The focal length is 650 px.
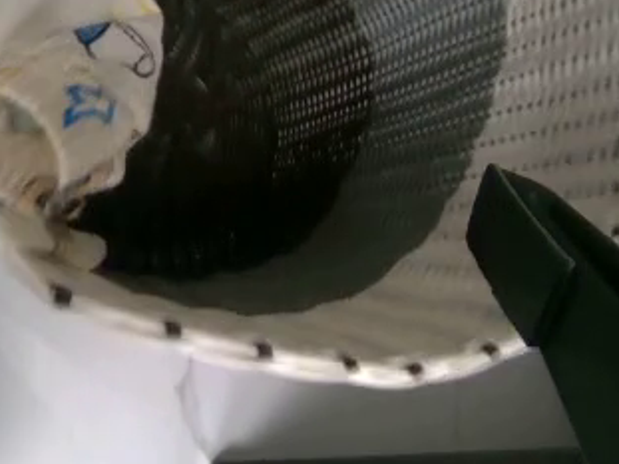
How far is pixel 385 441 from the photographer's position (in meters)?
0.906

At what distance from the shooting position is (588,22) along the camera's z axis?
51.6cm

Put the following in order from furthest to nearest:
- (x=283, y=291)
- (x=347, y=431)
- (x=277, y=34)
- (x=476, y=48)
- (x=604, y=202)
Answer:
(x=347, y=431), (x=277, y=34), (x=476, y=48), (x=283, y=291), (x=604, y=202)

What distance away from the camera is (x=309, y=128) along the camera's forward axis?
2.329ft

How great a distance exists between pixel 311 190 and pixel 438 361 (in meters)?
0.382

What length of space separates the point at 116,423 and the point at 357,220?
0.336 metres

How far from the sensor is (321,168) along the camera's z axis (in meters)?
0.678

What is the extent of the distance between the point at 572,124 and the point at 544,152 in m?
0.026

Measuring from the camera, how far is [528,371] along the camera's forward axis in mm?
1068

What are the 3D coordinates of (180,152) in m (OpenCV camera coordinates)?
(-0.145, -0.089, 0.696)

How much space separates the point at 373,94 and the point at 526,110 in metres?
0.187

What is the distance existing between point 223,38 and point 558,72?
0.359m

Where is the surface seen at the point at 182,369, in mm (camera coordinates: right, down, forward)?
(-144, 153, 712)

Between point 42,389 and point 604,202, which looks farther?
point 42,389

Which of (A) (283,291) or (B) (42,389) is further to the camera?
(B) (42,389)

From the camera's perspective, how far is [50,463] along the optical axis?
0.626m

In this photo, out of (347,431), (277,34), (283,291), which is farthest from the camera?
(347,431)

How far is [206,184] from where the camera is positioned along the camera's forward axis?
0.712 m

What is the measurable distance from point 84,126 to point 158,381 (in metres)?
0.558

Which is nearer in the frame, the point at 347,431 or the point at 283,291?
the point at 283,291

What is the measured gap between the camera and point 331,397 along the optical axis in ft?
2.768

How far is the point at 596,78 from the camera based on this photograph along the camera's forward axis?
19.10 inches

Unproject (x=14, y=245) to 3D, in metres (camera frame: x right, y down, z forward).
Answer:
(-0.106, 0.005, 0.217)
